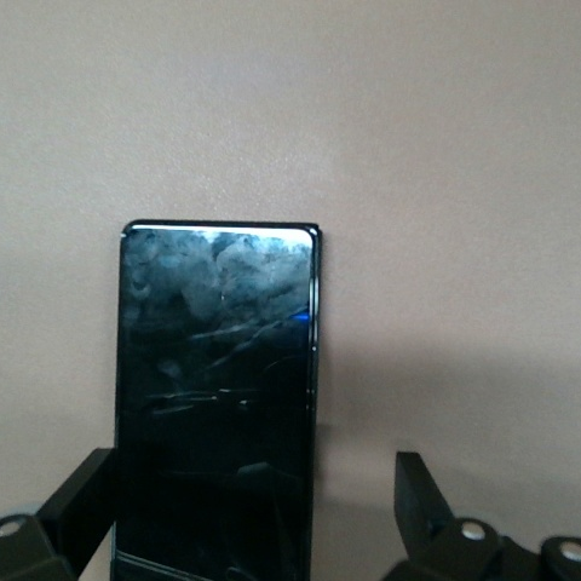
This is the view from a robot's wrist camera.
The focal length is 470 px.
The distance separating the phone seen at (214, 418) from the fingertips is 2.3 centimeters.
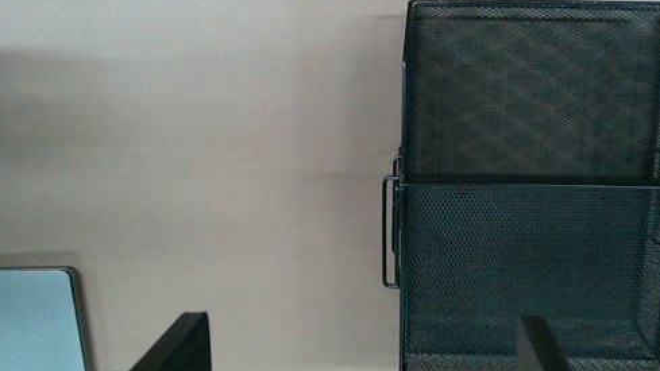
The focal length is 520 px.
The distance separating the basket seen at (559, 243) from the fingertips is 41.0 centimeters.
